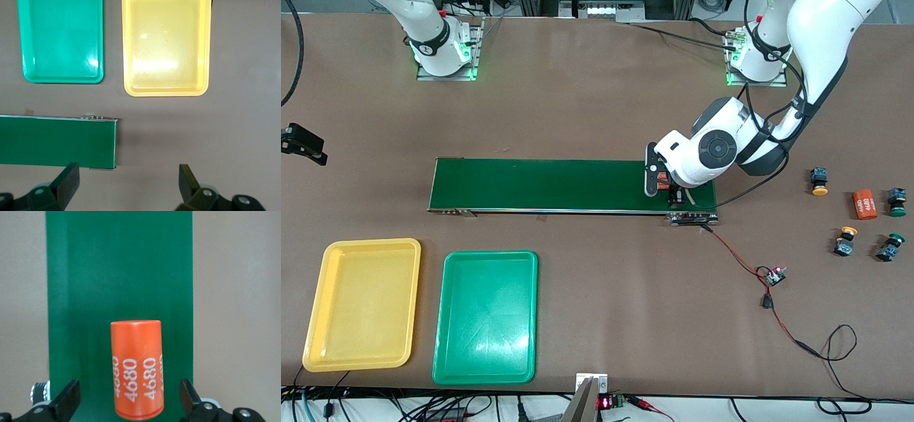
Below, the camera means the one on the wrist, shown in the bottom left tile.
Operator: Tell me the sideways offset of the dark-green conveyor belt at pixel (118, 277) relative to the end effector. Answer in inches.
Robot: Left: 0.5 inches
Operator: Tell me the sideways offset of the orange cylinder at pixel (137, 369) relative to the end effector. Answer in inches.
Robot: Right: 0.3 inches
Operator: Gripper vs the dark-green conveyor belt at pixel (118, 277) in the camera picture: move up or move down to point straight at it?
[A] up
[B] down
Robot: A
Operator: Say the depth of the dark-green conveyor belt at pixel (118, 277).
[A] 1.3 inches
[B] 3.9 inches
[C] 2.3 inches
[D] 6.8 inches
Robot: D
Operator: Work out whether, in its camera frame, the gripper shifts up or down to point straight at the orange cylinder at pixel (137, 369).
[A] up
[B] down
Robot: A
